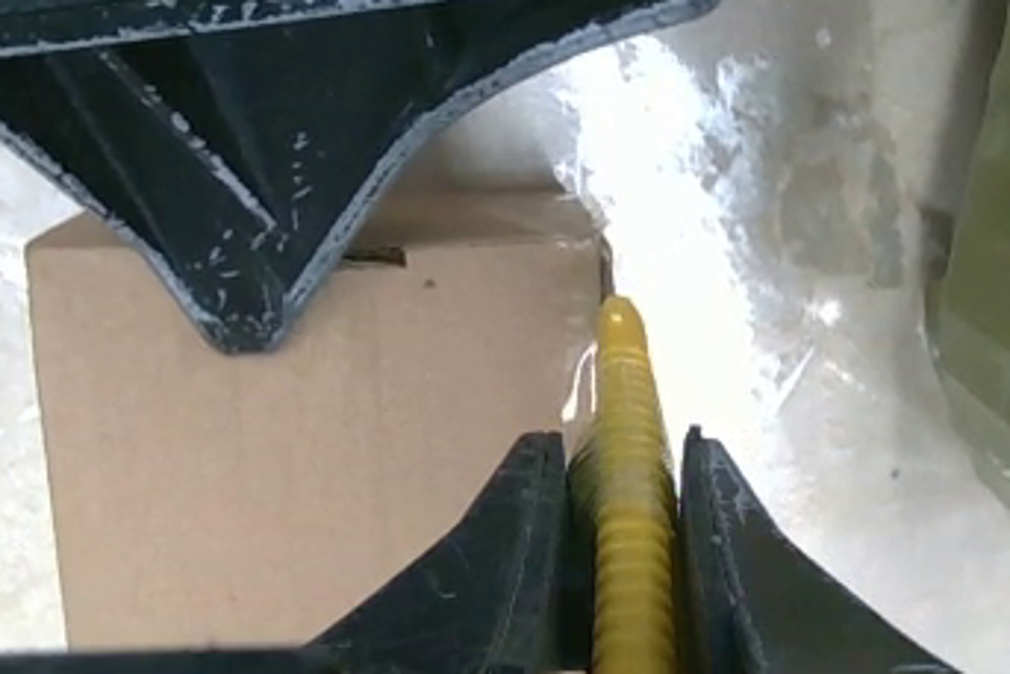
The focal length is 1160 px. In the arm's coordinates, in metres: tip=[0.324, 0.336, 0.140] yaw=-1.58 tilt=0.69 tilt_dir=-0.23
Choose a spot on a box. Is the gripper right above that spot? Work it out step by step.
Box: at (242, 492)
Going straight down, the gripper lands at: (625, 457)
Error right in the image: about -0.059 m
Error up in the image: about -0.027 m
Image right, in the arm's axes = (cos(yaw), sin(yaw)) = (cos(-1.58), sin(-1.58)) = (-0.009, -1.000)
Image up, in the arm's axes = (-sin(yaw), cos(yaw)) = (1.000, -0.009)
Move = error right * image right + error up * image up = -0.059 * (-0.009, -1.000) + (-0.027) * (1.000, -0.009) = (-0.026, 0.059) m
Goal = tip + move = (0.324, 0.336) + (-0.026, 0.059) = (0.298, 0.395) m
Length of the move = sqrt((-0.026)^2 + 0.059^2) = 0.064 m
Lined up (within 0.02 m)? 0.064 >= 0.02, so no
